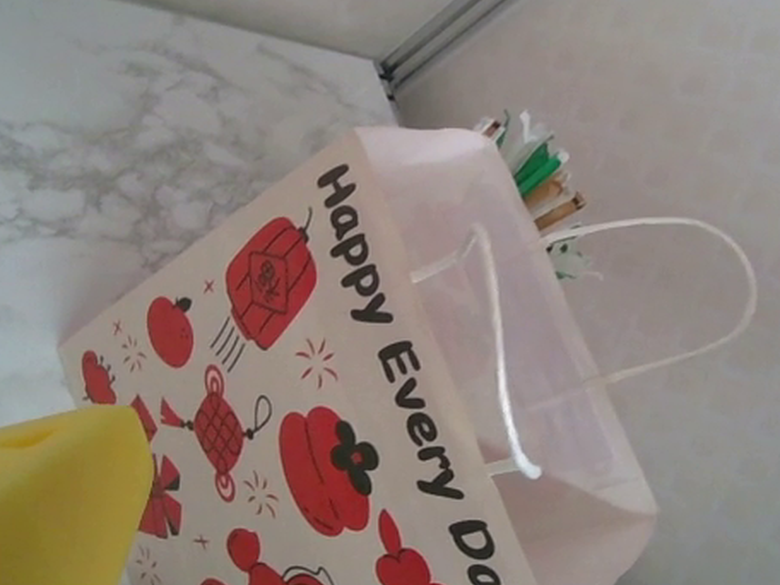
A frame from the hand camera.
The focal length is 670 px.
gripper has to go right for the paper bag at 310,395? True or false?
false
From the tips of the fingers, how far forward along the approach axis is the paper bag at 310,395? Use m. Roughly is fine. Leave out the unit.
0.14
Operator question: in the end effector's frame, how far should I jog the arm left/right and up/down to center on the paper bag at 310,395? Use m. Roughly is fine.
left by 0.07; down by 0.13
